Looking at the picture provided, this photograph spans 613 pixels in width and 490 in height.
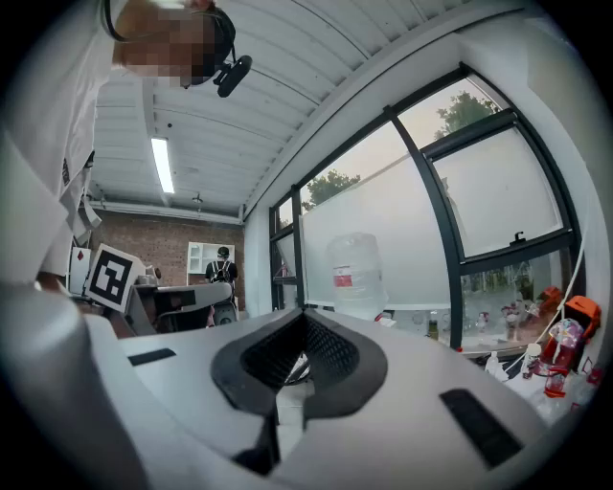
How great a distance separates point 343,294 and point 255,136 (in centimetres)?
199.6

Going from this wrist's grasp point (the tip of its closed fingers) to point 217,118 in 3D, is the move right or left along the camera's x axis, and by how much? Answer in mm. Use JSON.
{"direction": "left", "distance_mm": 1002}

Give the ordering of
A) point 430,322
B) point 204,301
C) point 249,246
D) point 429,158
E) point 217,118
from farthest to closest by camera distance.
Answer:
point 249,246 > point 217,118 > point 430,322 > point 429,158 > point 204,301

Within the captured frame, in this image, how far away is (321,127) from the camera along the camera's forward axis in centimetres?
137.3

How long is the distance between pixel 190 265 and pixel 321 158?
3042mm

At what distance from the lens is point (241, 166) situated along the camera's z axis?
2.013 metres

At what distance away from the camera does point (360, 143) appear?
136.0cm

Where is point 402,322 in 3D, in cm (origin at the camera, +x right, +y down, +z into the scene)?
(86.8, 74.6, 107.7)

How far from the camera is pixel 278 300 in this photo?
8.126ft

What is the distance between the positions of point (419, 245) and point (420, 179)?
0.509m

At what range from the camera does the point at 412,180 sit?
0.953m

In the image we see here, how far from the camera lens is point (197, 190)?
2344 millimetres

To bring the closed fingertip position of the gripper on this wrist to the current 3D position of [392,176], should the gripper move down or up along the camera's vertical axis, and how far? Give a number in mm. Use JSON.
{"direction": "up", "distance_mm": 609}

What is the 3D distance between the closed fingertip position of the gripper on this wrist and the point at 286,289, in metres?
2.486

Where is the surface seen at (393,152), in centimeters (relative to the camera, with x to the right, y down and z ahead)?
(77.1, -79.4, 107.5)

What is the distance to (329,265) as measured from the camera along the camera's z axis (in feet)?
5.322

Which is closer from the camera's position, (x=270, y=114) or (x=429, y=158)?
(x=429, y=158)

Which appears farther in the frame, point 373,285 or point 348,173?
point 348,173

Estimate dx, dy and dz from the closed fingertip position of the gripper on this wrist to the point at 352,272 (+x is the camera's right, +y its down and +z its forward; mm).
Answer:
(217, 95, 540)

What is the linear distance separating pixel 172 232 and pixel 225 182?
1.682 m

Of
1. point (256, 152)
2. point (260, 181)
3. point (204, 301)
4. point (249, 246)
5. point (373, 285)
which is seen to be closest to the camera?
point (204, 301)

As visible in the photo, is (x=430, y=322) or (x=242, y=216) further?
(x=242, y=216)

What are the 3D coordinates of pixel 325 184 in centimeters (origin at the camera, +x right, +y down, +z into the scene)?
(22.5, -72.6, 178.1)

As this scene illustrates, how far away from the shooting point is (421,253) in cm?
88.9

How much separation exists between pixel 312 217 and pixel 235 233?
92.42 inches

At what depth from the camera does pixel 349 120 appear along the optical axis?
122.4cm

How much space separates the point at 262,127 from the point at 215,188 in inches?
61.82
